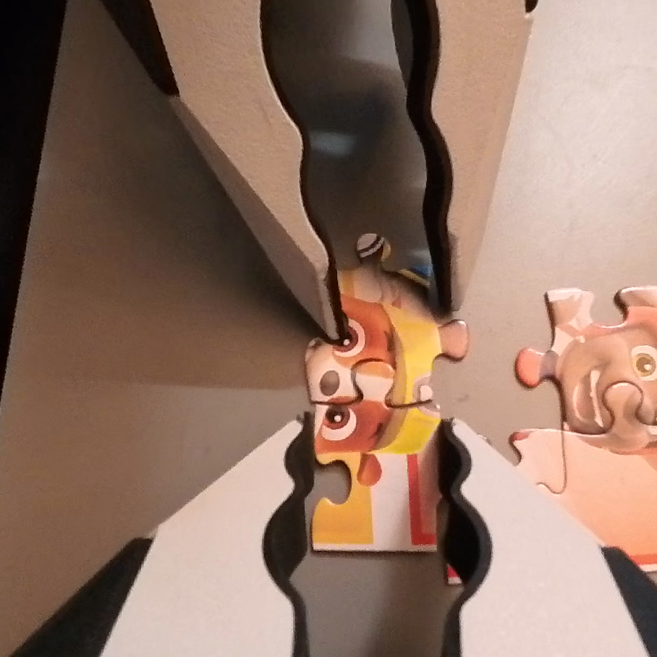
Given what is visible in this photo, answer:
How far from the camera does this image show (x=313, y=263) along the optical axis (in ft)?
0.482

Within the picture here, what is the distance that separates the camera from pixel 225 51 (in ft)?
0.431

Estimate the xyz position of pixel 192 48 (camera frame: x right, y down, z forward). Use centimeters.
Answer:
(-2.4, -5.0, 13.1)

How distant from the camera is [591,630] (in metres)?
0.067

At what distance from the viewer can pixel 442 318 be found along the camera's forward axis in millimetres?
165

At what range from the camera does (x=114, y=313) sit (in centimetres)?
17.5

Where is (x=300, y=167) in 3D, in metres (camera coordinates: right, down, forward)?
(-0.005, -0.033, 0.143)

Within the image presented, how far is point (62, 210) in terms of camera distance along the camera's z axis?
0.188m

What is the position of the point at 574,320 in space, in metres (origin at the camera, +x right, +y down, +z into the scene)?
(0.069, -0.001, 0.162)

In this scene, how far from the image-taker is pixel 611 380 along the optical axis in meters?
0.154

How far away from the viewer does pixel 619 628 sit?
0.221 feet

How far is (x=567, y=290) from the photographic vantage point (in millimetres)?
165
